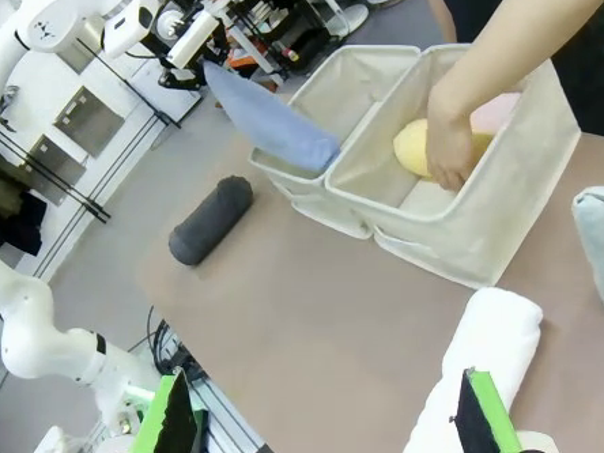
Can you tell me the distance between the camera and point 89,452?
110.9 centimetres

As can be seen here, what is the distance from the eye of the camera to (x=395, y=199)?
729 mm

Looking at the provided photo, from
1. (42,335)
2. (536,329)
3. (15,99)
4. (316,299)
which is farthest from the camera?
(15,99)

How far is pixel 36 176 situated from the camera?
3873mm

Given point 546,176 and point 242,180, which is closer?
point 546,176

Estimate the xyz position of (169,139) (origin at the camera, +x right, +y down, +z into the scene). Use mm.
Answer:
(-1177, -778, 4248)

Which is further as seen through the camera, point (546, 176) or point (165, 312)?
point (165, 312)

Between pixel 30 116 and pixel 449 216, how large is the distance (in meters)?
4.170

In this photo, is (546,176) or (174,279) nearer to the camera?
(546,176)

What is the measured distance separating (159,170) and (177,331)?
10.541 feet

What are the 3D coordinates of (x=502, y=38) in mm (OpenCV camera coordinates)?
(211, -202, 471)

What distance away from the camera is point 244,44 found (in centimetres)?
322.7

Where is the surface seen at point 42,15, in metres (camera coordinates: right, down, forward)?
(-0.324, -0.267, 0.522)

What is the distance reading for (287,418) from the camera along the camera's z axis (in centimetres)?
64.3

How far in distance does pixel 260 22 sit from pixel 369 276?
112.82 inches

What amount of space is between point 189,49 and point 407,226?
1.111 feet

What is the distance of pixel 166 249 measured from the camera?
1.132 meters

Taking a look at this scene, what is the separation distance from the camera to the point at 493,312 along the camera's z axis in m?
0.472

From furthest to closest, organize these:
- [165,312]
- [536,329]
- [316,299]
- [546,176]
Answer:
1. [165,312]
2. [316,299]
3. [546,176]
4. [536,329]

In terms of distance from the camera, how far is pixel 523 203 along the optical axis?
0.554m

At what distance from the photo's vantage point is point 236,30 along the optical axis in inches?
123.43

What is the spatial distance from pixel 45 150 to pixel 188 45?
12.893 ft

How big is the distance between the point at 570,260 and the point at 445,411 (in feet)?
0.785
